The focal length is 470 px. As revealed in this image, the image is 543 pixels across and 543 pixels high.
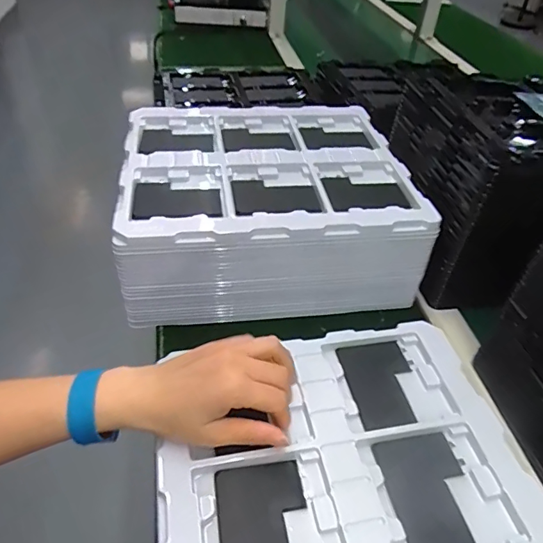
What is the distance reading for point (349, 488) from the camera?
13.67 inches

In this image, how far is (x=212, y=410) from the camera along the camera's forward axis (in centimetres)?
34.6

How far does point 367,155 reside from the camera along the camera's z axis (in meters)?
0.56

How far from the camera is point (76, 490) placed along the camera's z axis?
76.4 cm

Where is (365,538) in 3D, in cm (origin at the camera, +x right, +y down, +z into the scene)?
(6.5, 18.4, 32.2)

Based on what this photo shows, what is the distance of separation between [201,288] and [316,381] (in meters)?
0.15

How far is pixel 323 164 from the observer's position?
1.782 ft

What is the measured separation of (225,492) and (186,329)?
0.646 ft

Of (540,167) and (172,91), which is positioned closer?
(540,167)

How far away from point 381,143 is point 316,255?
0.20 meters

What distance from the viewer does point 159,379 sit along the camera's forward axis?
1.191 ft

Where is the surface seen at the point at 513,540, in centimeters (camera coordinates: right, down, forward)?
(17.0, 18.9, 32.9)

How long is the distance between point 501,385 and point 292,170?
31.0 centimetres

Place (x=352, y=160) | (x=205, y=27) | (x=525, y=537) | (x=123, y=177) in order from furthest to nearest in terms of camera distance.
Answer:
(x=205, y=27) → (x=352, y=160) → (x=123, y=177) → (x=525, y=537)

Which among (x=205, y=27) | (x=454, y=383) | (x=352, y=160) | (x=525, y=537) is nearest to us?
(x=525, y=537)

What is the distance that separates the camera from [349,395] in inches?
16.24

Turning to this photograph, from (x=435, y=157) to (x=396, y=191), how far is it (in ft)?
0.18

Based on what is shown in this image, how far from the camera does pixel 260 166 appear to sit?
0.53 m

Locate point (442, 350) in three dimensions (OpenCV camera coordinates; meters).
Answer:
(0.164, 0.076, 0.449)

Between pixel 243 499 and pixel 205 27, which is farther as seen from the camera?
pixel 205 27

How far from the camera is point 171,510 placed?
1.084 feet

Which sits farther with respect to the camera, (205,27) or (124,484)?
(205,27)

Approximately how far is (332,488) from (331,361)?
12.0 cm
